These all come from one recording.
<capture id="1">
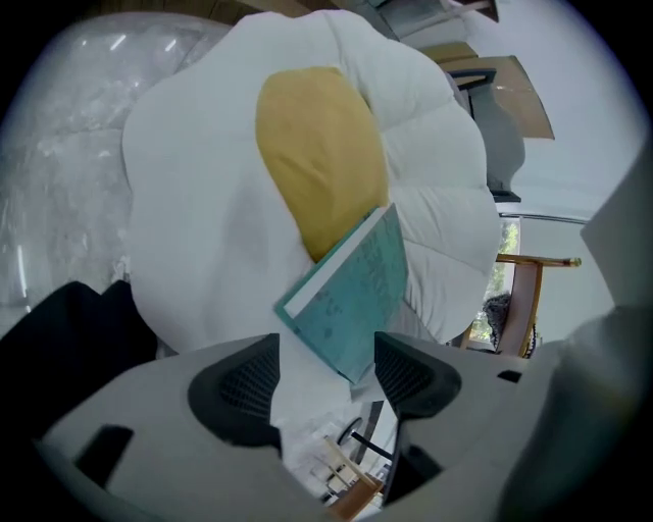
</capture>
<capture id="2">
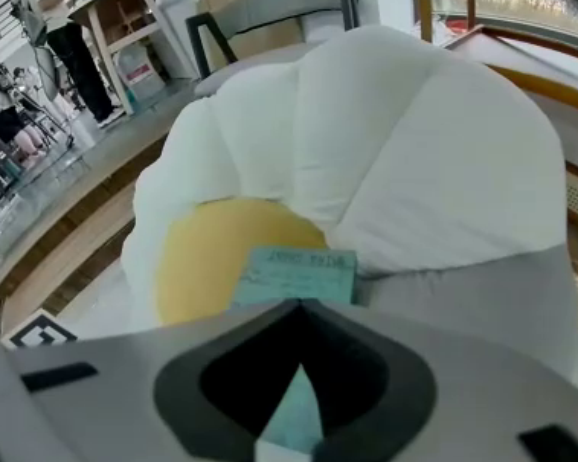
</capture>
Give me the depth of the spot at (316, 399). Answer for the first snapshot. 19.4 cm.
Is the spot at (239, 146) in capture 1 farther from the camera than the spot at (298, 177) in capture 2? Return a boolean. False
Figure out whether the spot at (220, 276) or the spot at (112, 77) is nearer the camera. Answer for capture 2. The spot at (220, 276).
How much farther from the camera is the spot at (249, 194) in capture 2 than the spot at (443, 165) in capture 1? 26.8 cm.
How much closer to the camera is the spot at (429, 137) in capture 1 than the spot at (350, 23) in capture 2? 11.2 cm.
